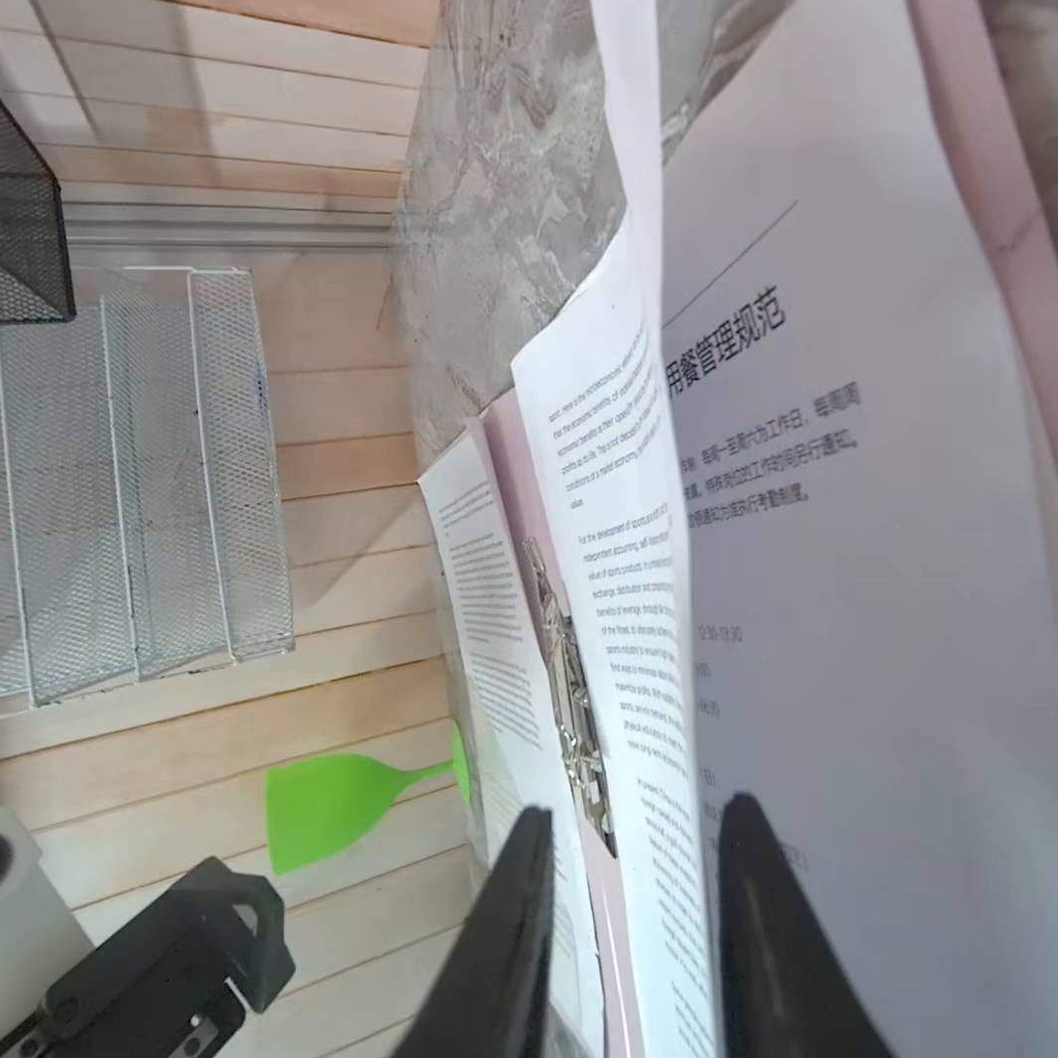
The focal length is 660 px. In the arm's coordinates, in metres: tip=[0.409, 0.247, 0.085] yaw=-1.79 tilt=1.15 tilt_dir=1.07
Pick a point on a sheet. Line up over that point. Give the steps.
Sheet: pixel (881, 618)
Spot straight below the gripper: (913, 729)
Error right in the picture ~ -0.010 m
Error up in the picture ~ 0.016 m
Picture right, in the arm's axes = (cos(yaw), sin(yaw)) = (cos(-1.79), sin(-1.79)) = (-0.217, -0.976)
Picture up, in the arm's axes = (-sin(yaw), cos(yaw)) = (0.976, -0.217)
Move = error right * picture right + error up * picture up = -0.010 * (-0.217, -0.976) + 0.016 * (0.976, -0.217) = (0.018, 0.006) m
Target = tip + move = (0.409, 0.247) + (0.018, 0.006) = (0.427, 0.253) m
Distance to move = sqrt(0.018**2 + 0.006**2) = 0.019 m
Lined up to begin with (within 0.02 m)? 0.019 < 0.02, so yes
